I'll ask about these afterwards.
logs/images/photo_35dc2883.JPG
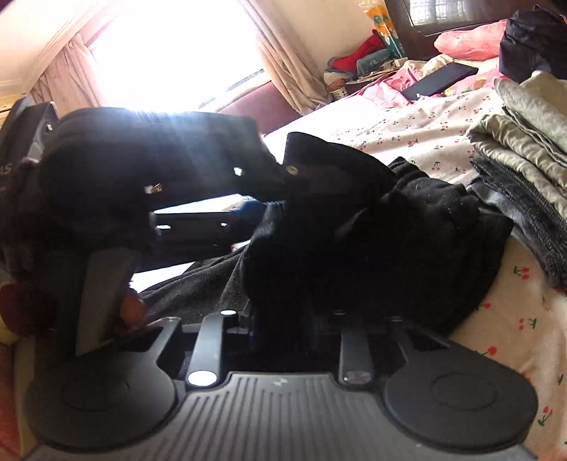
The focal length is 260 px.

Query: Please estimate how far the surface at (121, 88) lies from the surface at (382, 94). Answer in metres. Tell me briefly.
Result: I'd say 2.41 m.
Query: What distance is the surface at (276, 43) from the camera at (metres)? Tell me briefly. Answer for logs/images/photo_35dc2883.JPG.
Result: 1.59 m from the camera.
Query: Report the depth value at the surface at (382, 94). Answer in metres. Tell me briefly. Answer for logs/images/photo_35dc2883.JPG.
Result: 0.67 m from the camera.
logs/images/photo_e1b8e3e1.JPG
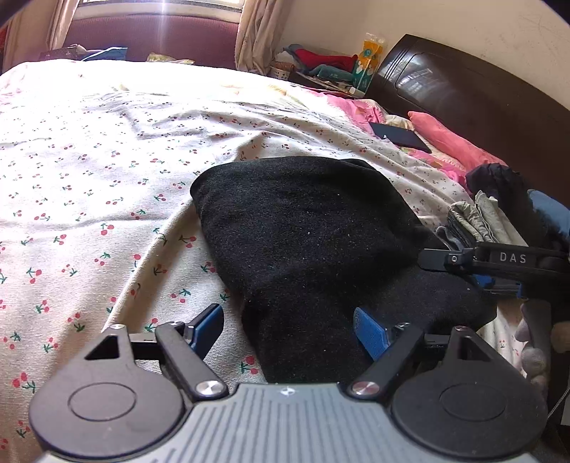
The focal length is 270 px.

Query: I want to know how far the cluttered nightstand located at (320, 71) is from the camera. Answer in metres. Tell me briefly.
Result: It's about 1.41 m away.
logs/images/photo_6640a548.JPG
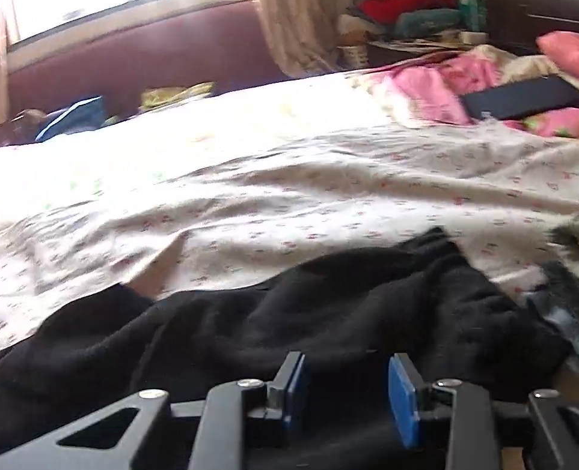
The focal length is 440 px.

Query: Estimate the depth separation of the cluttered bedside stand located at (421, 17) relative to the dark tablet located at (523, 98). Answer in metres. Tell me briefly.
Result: 0.77 m more distance.
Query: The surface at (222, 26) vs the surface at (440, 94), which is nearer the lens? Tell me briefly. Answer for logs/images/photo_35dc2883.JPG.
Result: Closer: the surface at (440, 94)
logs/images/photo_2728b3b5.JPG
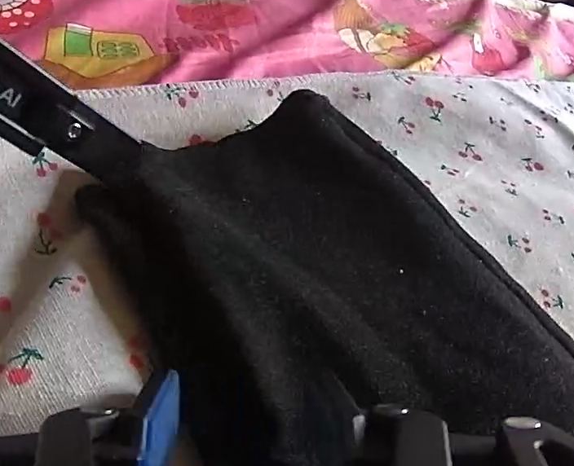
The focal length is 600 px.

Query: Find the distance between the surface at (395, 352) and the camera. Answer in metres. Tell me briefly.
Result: It's roughly 0.16 m from the lens.
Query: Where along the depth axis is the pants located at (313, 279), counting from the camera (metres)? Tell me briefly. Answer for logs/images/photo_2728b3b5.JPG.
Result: I'd estimate 0.17 m.
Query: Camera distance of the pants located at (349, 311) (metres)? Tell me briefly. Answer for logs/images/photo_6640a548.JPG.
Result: It's about 0.28 m away.
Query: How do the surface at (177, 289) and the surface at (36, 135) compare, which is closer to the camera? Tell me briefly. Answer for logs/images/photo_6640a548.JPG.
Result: It looks like the surface at (177, 289) is nearer.
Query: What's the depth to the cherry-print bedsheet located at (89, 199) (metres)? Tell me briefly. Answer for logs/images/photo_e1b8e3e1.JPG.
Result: The camera is 0.20 m from the cherry-print bedsheet located at (89, 199).
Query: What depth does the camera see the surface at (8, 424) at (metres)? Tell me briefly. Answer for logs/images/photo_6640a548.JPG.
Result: I'd estimate 0.25 m.
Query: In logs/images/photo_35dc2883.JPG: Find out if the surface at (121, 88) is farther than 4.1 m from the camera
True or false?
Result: False.
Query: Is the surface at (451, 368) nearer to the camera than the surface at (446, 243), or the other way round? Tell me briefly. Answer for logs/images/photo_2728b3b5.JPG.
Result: The surface at (451, 368) is closest.
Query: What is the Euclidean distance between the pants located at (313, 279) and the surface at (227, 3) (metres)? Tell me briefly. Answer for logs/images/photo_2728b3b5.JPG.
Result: 0.28 m or so.
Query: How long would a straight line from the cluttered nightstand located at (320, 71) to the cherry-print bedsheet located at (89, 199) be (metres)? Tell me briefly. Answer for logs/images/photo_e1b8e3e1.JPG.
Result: Straight line: 1.66 m.
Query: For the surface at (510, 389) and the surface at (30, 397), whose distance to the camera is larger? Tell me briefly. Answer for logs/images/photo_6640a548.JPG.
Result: The surface at (30, 397) is further away.
